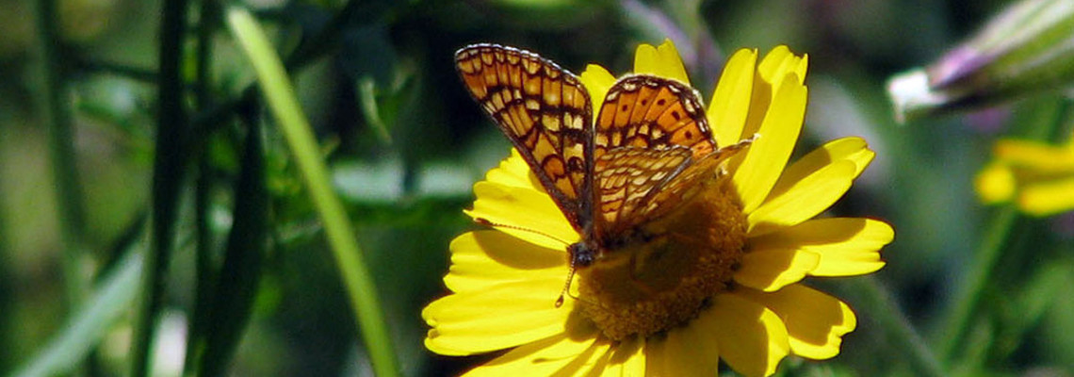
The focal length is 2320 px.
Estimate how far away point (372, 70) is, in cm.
20.2
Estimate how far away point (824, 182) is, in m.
0.192
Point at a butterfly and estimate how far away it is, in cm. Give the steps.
Position in the image: (597, 149)
Edge pixels: (455, 63), (691, 194)
Apparent size = √((691 − 455)² + (194 − 63)²) = 270 px
Actual size ≈ 2.3 cm
Distance from the camera = focal length × actual size / apparent size = 2320 × 2.3 / 270 = 19.8 cm
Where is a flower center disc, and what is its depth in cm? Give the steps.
Position in the image: (666, 267)
Edge pixels: (595, 322), (741, 206)
Apparent size = √((741 − 595)² + (322 − 206)²) = 186 px
Actual size ≈ 1.6 cm
Distance from the camera = focal length × actual size / apparent size = 2320 × 1.6 / 186 = 20.0 cm
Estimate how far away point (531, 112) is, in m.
0.202
